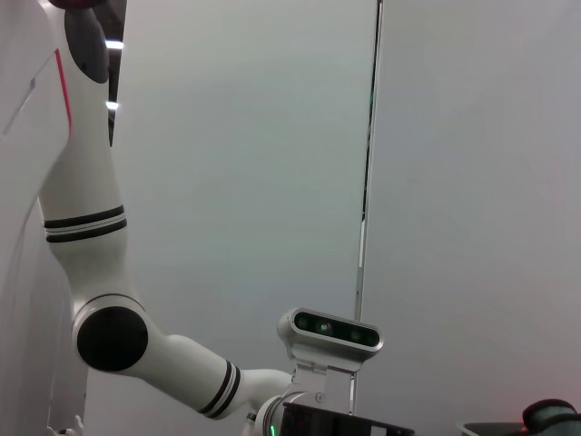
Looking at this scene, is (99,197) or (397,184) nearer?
(99,197)

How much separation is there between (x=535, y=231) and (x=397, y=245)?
196mm

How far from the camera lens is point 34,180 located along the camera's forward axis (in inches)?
13.93

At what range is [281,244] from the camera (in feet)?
2.522

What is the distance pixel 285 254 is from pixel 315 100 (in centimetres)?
22.6

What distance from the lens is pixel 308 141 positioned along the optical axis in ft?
2.573

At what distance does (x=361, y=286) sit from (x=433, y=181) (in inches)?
7.16

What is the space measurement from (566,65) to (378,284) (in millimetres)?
424

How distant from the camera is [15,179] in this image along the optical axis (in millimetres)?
330

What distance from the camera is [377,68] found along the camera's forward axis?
0.799 m

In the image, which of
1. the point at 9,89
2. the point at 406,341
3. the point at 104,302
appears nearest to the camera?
the point at 9,89

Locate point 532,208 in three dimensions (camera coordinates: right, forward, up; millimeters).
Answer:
(334, 786, 16)

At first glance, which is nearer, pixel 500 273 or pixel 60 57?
pixel 60 57

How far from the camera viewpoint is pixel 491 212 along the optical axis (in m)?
0.783

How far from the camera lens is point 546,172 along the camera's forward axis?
792 millimetres

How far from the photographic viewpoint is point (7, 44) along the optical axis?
30.4 cm

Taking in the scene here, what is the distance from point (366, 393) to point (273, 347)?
5.53 inches

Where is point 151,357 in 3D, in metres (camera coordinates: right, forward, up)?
(-0.121, 0.458, -0.114)

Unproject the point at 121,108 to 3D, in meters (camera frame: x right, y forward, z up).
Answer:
(-0.248, 0.782, 0.157)

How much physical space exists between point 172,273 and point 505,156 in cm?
50.0

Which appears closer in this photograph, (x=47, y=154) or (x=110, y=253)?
(x=47, y=154)

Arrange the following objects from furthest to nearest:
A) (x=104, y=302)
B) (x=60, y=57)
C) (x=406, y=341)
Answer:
(x=406, y=341) > (x=104, y=302) > (x=60, y=57)

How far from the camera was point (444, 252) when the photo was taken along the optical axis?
774 millimetres
